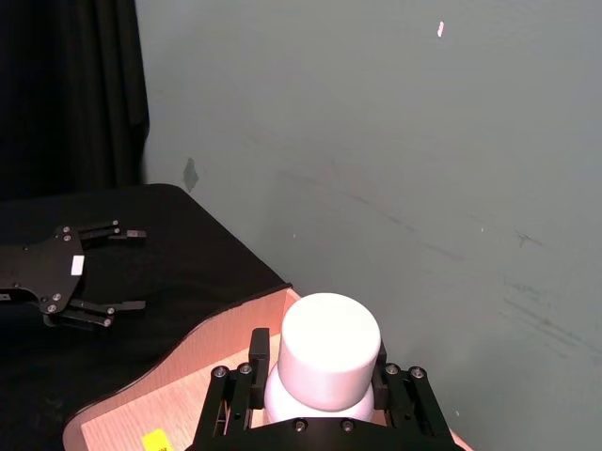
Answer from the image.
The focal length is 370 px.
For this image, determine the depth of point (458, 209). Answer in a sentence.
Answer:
The range from the camera to point (458, 209) is 0.340 m.
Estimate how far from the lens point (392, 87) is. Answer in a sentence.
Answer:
The depth at point (392, 87) is 0.367 m.
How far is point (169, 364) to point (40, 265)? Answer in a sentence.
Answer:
The straight-line distance between point (169, 364) and point (40, 265) is 0.140 m.
